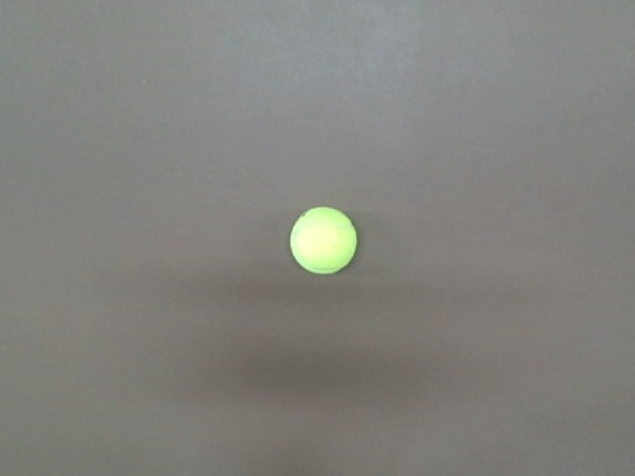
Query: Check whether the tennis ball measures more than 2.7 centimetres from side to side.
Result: yes
